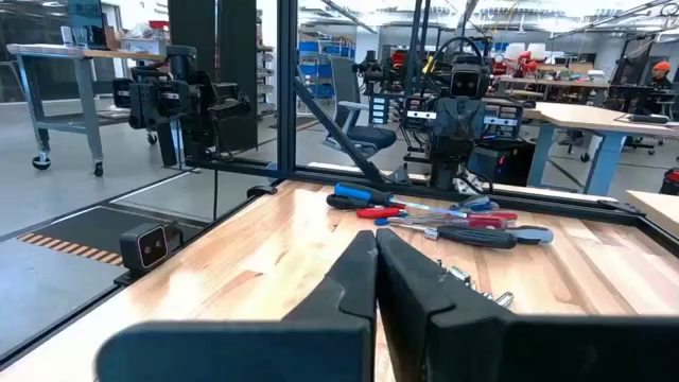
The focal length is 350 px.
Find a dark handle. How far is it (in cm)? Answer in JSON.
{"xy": [482, 238], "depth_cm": 52.0}
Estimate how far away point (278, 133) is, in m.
0.775
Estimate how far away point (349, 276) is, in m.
0.075
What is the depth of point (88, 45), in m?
2.497
